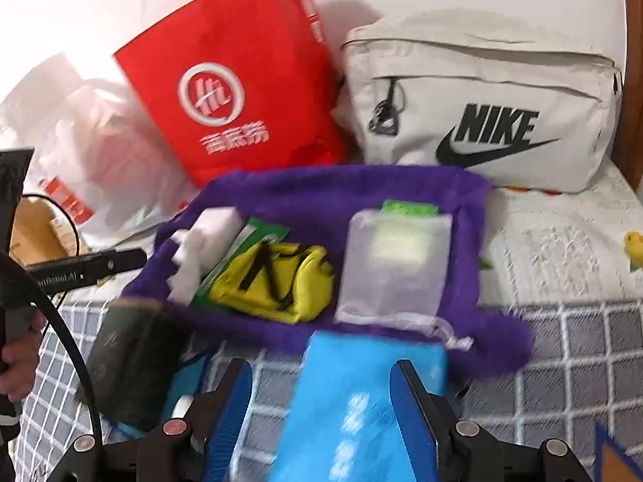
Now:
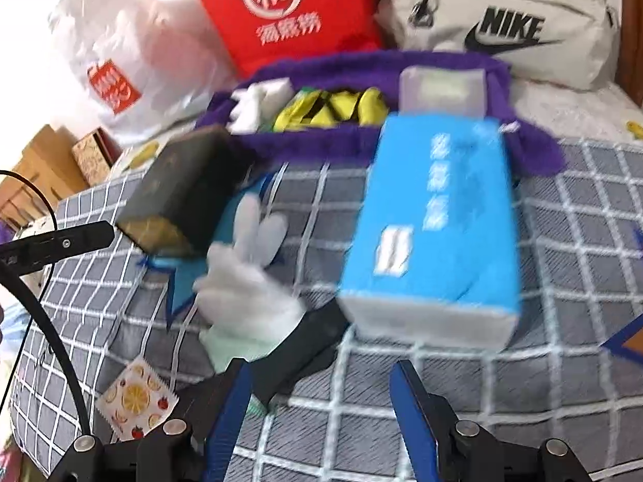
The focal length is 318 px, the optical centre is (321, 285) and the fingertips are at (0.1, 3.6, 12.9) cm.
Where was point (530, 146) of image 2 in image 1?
[488, 347]
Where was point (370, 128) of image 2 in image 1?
[300, 331]
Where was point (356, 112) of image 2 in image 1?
[292, 292]
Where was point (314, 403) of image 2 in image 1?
out of view
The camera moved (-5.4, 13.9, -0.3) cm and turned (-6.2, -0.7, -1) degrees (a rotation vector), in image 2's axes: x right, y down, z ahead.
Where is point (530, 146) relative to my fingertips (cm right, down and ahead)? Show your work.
Same point in image 1: (488, 347)
Lens distortion: too large to triangulate
Estimated depth ≈ 20.3 cm
Right of the camera ≈ 17.3 cm
Down from the camera ≈ -11.5 cm
From the fingertips = (right, down, depth) - fingertips = (17.3, -11.5, 20.3) - (0.1, 3.6, 12.9) = (17.2, -15.1, 7.4) cm
Is that point where the fingertips would close? no
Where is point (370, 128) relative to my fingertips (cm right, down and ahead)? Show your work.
Same point in image 1: (300, 331)
Lens distortion: too large to triangulate
Estimated depth ≈ 24.0 cm
Right of the camera ≈ 4.1 cm
Down from the camera ≈ -13.1 cm
From the fingertips = (right, down, depth) - fingertips = (4.1, -13.1, 24.0) - (0.1, 3.6, 12.9) = (4.0, -16.7, 11.1) cm
Is that point where the fingertips would close? no
